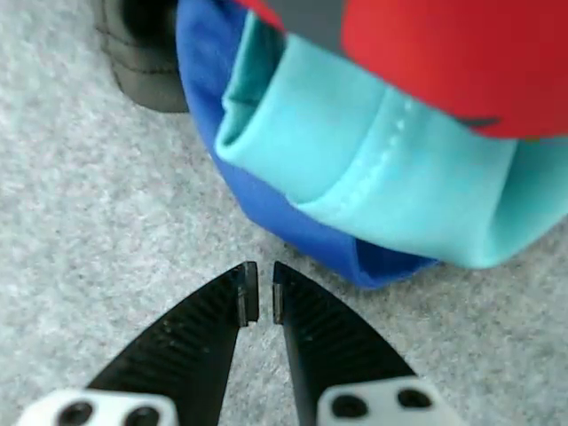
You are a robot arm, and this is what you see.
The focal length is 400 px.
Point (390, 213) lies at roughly 6.8cm from the camera.
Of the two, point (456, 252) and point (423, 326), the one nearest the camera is point (456, 252).
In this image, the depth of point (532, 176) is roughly 7.0cm.
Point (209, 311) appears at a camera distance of 10.4cm.
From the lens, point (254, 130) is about 6.1cm away.
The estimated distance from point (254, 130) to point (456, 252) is 4.4cm.
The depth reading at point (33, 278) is 13.6cm.
